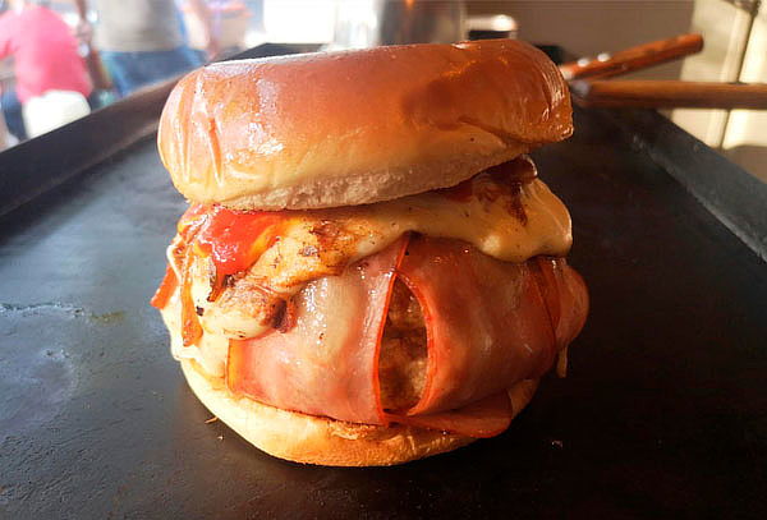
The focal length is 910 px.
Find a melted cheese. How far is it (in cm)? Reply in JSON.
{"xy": [357, 239], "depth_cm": 23.7}
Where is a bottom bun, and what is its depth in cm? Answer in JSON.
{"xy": [327, 431], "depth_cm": 25.1}
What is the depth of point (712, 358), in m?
0.302
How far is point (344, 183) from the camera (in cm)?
22.3
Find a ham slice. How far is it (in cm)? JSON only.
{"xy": [458, 323], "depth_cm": 24.4}
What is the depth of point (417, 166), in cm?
22.3
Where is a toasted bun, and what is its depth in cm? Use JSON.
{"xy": [358, 124], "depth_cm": 22.0}
